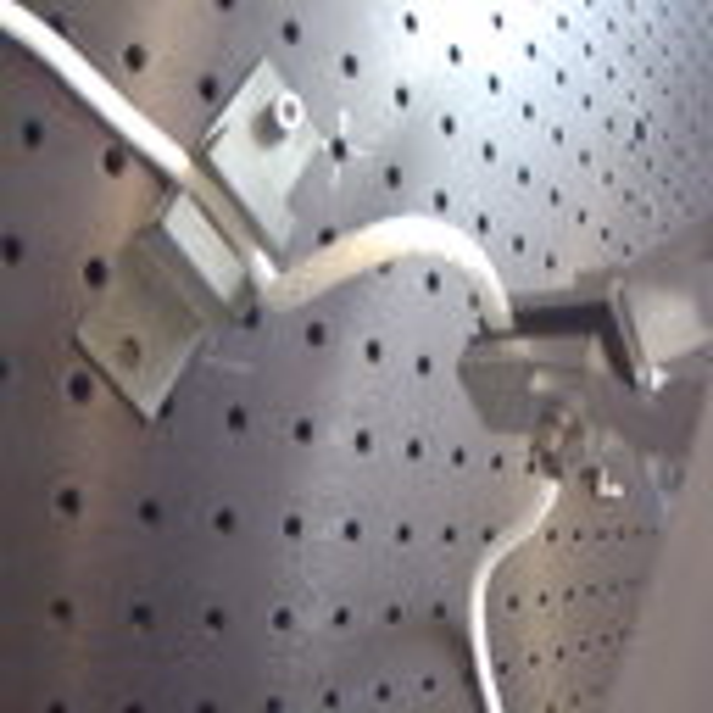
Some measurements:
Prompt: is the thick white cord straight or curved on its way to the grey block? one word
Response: Curved

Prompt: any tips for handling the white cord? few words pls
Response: Guide gently, avoid kinks or yanking

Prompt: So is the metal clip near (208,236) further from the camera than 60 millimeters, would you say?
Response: Yep

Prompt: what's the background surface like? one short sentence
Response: It's a grey, metallic-looking surface with rows of small round holes.

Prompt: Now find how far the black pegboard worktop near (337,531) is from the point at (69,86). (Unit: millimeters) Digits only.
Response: 140

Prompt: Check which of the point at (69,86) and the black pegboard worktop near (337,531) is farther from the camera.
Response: black pegboard worktop near (337,531)

